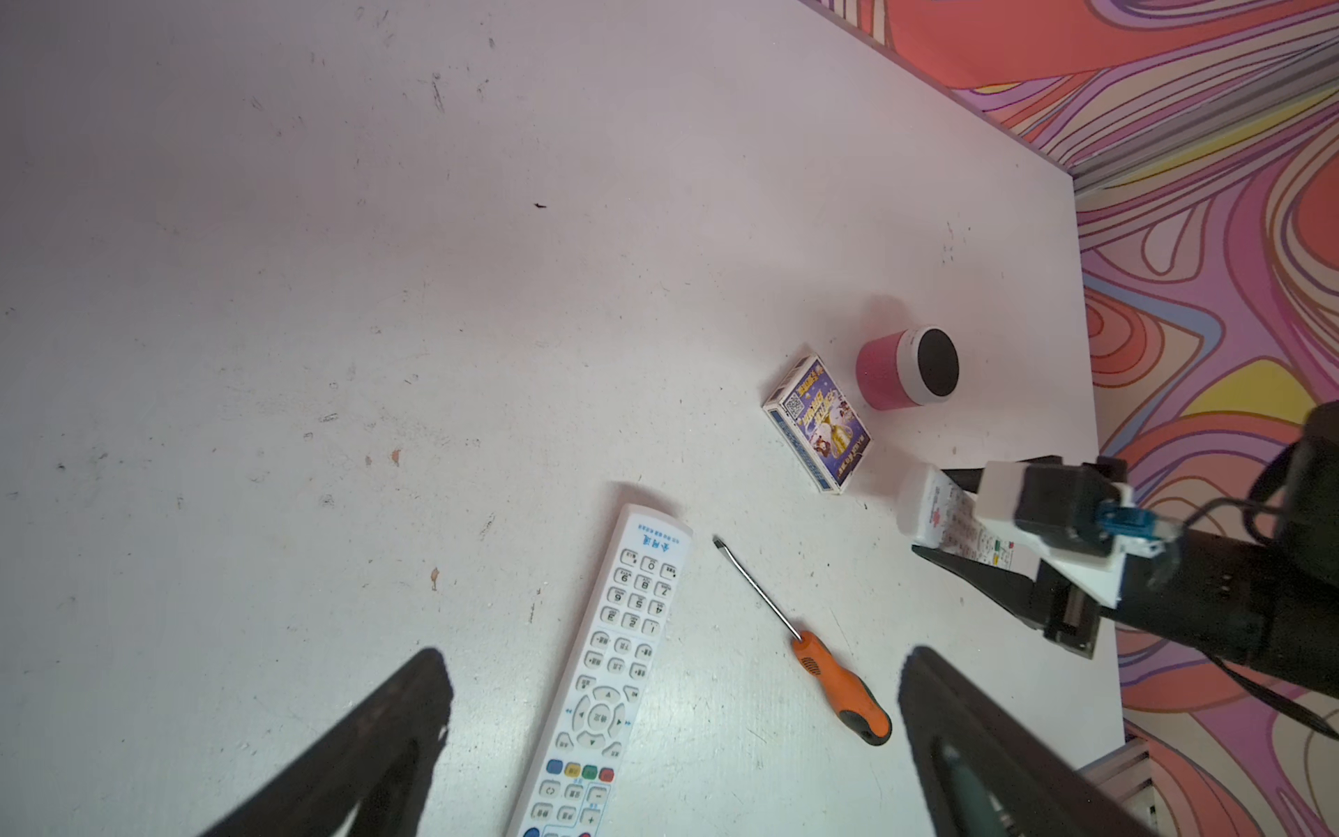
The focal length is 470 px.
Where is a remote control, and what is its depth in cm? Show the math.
Pixel: (593, 713)
Endpoints: (565, 668), (642, 695)
Apparent size = sqrt((642 - 565)**2 + (695 - 668)**2) = 82 px
Physical size ~ 4.9 cm
Depth = focal length * physical size / apparent size = 470 * 4.9 / 82 = 28.1 cm
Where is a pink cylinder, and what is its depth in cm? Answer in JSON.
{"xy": [909, 361], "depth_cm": 37.2}
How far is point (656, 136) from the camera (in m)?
0.344
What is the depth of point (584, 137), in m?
0.317
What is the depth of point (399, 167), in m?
0.262
